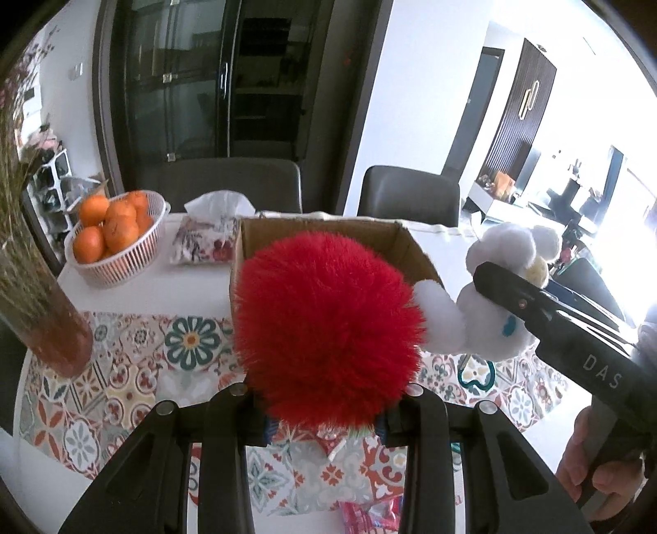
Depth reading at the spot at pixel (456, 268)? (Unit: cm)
56.1
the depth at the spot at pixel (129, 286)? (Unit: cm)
37.5
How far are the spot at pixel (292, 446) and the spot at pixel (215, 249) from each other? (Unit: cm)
34.2
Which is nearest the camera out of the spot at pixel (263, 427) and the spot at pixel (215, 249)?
spot at pixel (263, 427)
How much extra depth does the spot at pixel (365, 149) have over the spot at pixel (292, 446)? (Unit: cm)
101.7
